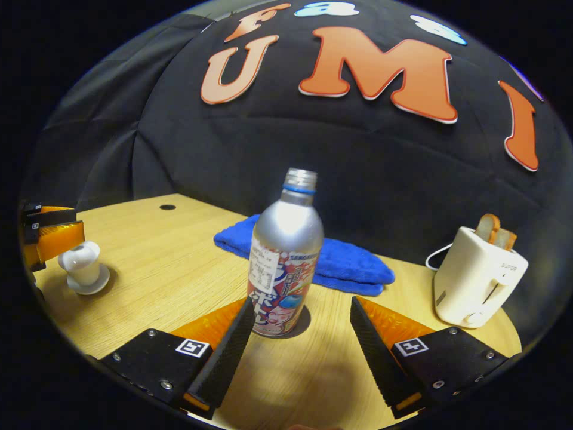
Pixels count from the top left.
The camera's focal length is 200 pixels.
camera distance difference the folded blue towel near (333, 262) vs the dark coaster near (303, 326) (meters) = 0.12
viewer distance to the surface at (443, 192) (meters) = 0.29
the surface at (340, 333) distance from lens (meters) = 0.18
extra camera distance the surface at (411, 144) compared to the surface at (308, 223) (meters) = 0.15
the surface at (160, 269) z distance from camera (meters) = 0.24
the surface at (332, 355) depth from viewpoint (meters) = 0.15
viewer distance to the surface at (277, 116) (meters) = 0.37
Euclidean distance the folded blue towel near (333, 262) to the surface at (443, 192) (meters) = 0.28
